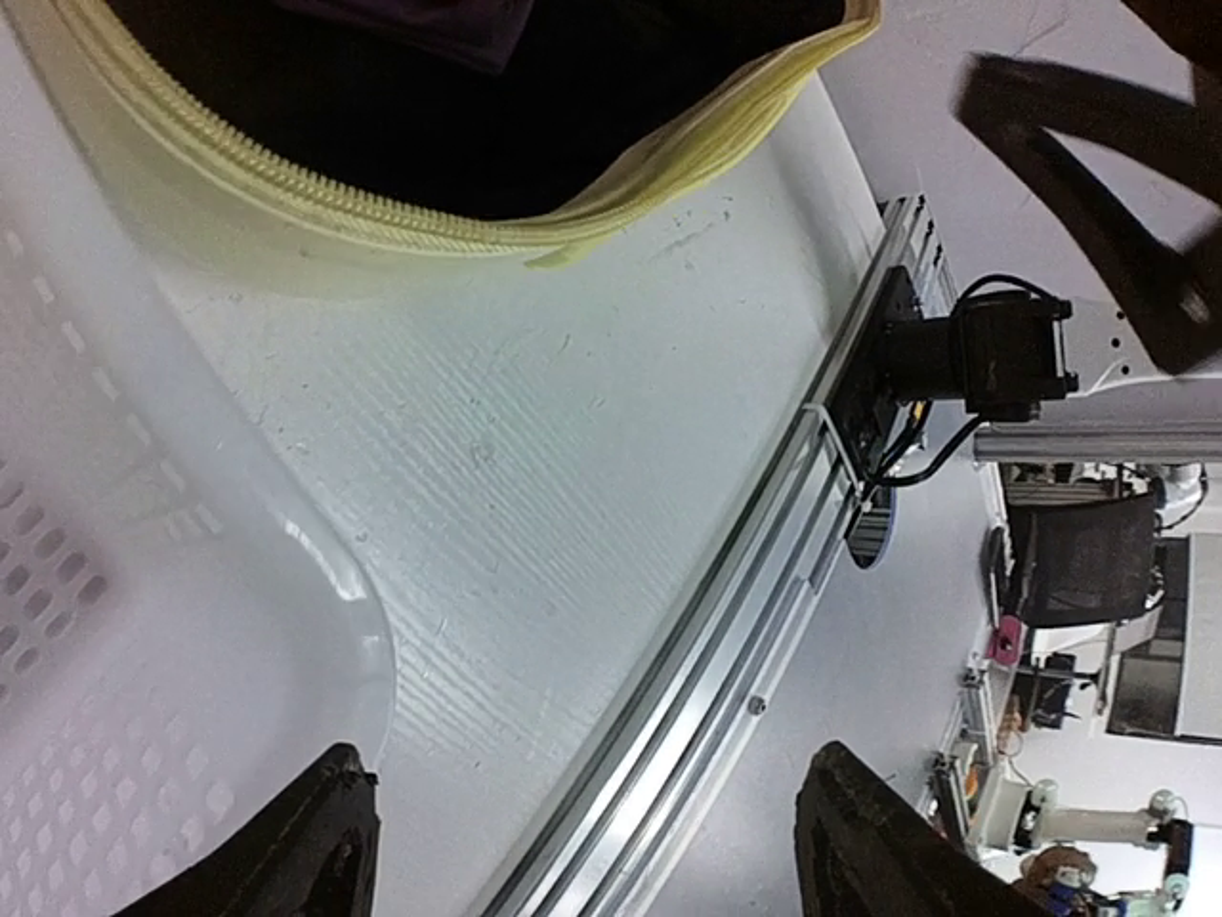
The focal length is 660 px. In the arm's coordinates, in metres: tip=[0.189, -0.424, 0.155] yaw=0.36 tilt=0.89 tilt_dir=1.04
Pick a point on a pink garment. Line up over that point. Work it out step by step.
Pink garment: pixel (472, 33)
Spot straight below the gripper: (291, 626)
Error right in the picture ≈ 0.024 m
Error up in the picture ≈ 0.193 m
Picture right, in the arm's axes = (cos(yaw), sin(yaw)) = (cos(0.36), sin(0.36)) = (0.936, 0.352)
Picture up, in the arm's axes = (-sin(yaw), cos(yaw)) = (-0.352, 0.936)
Move = error right × picture right + error up × picture up = 0.024 × (0.936, 0.352) + 0.193 × (-0.352, 0.936) = (-0.045, 0.189) m
Goal = tip + move = (0.189, -0.424) + (-0.045, 0.189) = (0.144, -0.235) m
Distance to move = √((-0.045)² + 0.189²) = 0.194 m
Lined up before the move (within 0.02 m)? 0.194 ≥ 0.02, so no
